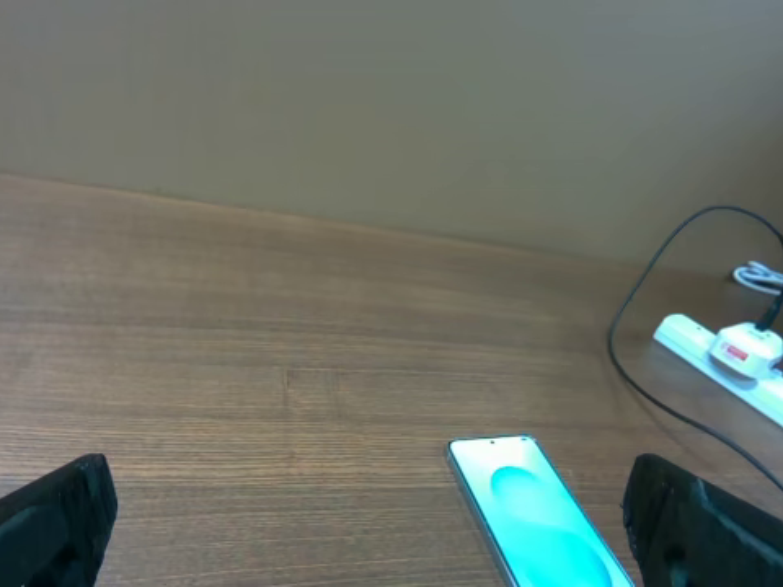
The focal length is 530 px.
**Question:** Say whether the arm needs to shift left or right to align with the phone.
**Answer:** right

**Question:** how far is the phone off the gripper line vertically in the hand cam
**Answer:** down by 184 millimeters

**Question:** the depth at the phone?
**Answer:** 295 millimeters

